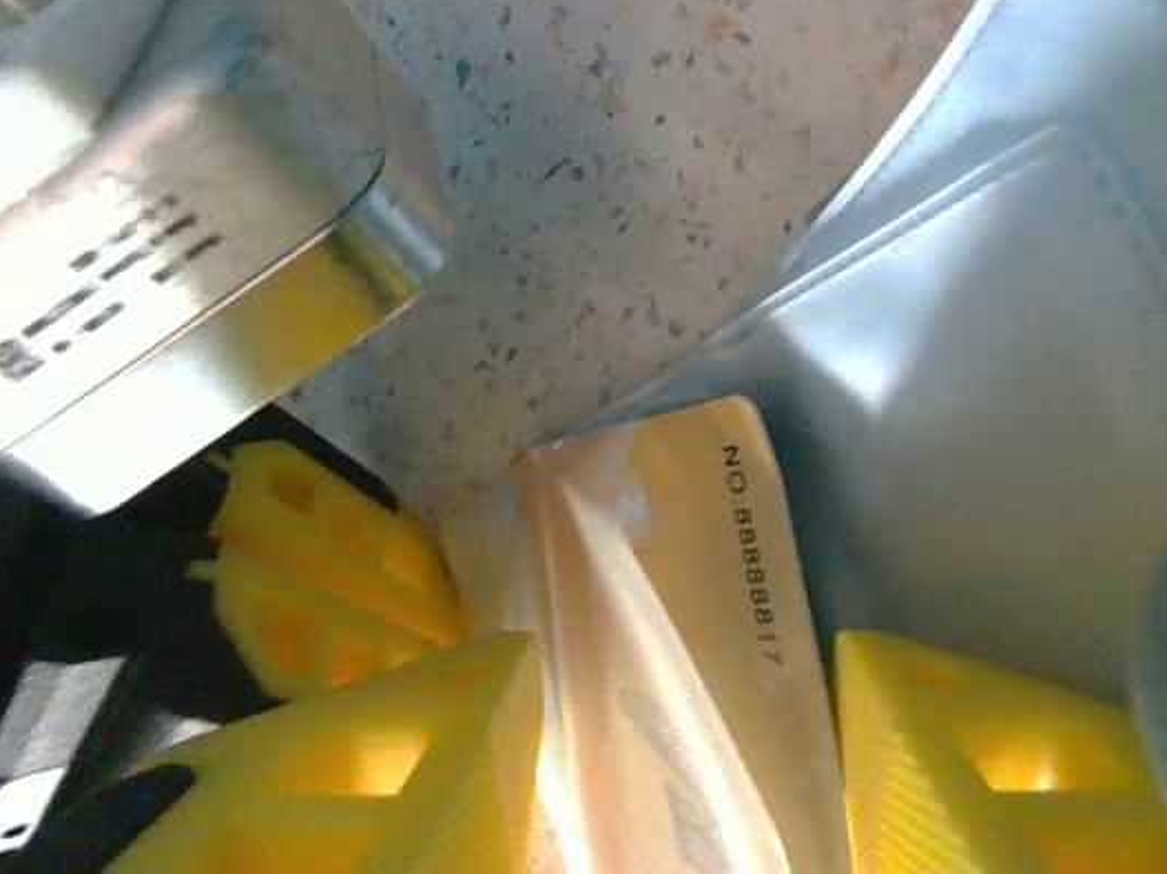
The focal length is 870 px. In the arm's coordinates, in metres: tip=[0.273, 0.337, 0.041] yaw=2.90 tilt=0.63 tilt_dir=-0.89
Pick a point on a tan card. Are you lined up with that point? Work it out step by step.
Tan card: at (680, 687)
Spot straight below the gripper: (724, 642)
Offset right in the image ≈ -0.006 m
Offset up in the image ≈ -0.007 m
Image right, in the arm's axes = (cos(yaw), sin(yaw)) = (cos(2.90), sin(2.90)) = (-0.971, 0.239)
Image up, in the arm's axes = (-sin(yaw), cos(yaw)) = (-0.239, -0.971)
Move = offset right × image right + offset up × image up = -0.006 × (-0.971, 0.239) + (-0.007) × (-0.239, -0.971) = (0.007, 0.005) m
Target = tip + move = (0.273, 0.337) + (0.007, 0.005) = (0.280, 0.342) m
Length of the move = √(0.007² + 0.005²) = 0.009 m
Lined up (within 0.02 m)? 0.009 < 0.02, so yes
